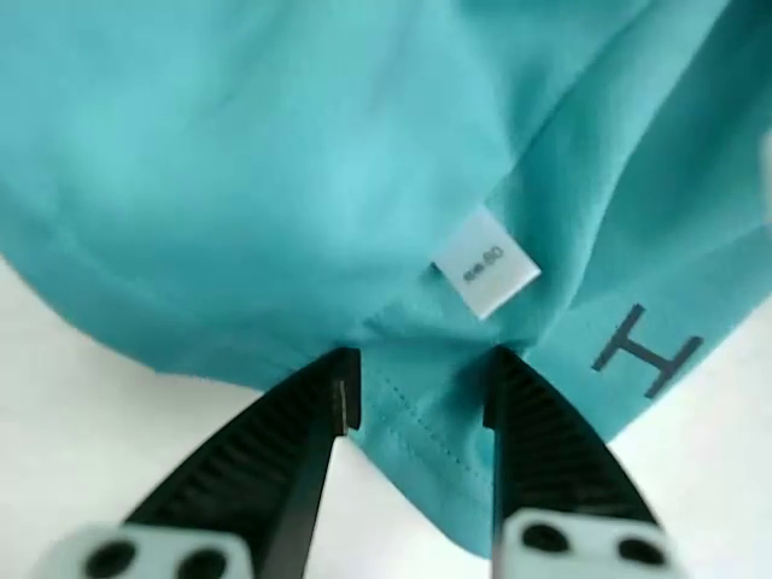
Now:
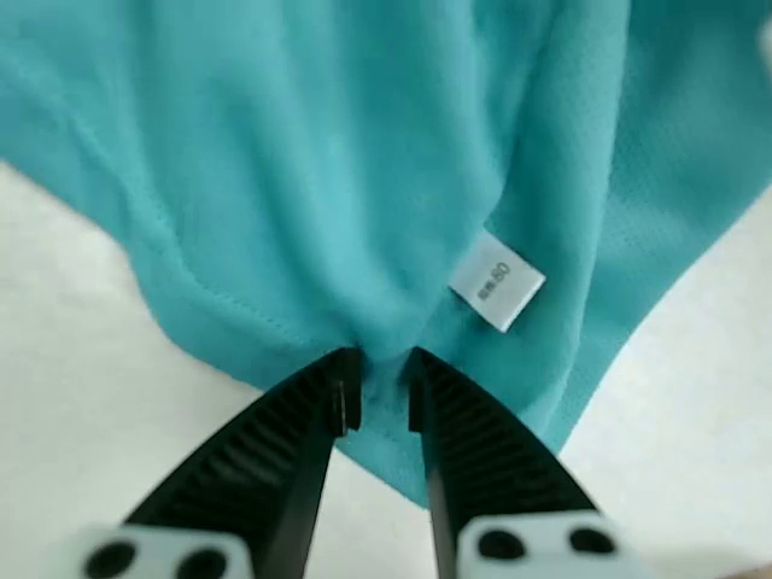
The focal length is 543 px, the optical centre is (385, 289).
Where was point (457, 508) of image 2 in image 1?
on the gripper
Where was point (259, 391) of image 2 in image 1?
hidden
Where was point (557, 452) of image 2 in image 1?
hidden
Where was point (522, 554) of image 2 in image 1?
on the gripper
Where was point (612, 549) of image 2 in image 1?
on the gripper
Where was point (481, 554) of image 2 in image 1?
on the gripper
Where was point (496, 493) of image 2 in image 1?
on the gripper
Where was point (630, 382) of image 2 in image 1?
hidden
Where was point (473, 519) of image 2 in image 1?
on the gripper
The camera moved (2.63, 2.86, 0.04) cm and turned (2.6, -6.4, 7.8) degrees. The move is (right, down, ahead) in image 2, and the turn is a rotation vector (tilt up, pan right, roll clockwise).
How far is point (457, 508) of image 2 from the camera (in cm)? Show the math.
Same point in image 1: it moves with the camera, so can't triangulate
Depth: about 8.4 cm
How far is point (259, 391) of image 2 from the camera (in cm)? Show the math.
Same point in image 1: hidden, so can't triangulate
Depth: about 14.5 cm
